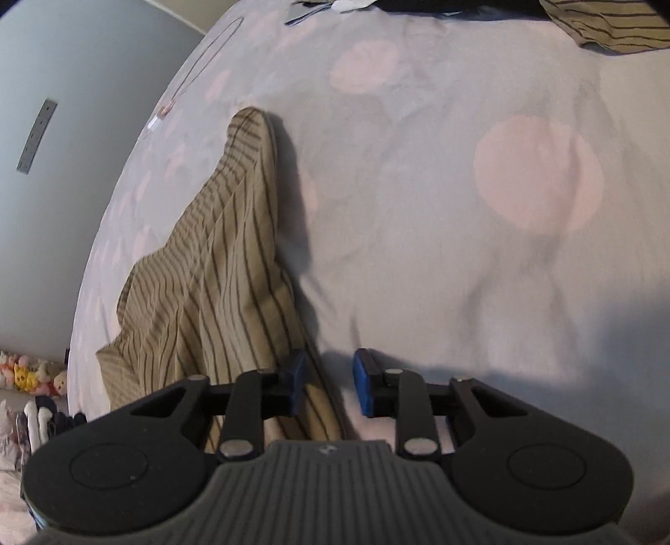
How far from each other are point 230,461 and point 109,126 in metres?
1.602

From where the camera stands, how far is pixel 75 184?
3.497 ft

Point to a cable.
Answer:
(188, 84)

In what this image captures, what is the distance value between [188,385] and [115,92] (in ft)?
5.287

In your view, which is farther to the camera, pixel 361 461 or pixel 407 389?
pixel 407 389

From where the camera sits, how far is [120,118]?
1100 millimetres

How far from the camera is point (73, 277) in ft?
3.885

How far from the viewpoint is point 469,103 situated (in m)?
0.155

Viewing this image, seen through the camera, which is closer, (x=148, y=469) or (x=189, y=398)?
(x=148, y=469)

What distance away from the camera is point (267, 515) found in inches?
1.55

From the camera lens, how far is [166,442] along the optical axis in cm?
5.4

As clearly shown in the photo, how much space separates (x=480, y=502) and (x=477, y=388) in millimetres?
48

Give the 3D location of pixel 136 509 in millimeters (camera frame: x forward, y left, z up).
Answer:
(35, 32, -37)

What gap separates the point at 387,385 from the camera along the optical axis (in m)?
0.101

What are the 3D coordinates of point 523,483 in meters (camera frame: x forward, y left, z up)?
(0.042, -0.035, -0.037)

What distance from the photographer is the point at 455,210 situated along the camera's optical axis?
14.9 cm

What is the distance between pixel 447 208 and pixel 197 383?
0.136 metres

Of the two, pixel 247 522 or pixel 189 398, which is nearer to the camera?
pixel 247 522
